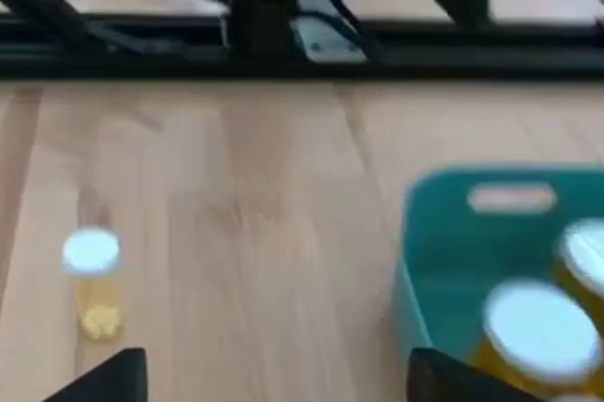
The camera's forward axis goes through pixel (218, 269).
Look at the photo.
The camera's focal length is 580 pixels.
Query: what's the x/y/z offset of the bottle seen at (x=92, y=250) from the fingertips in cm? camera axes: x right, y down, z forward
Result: (-7.0, -2.8, 16.1)
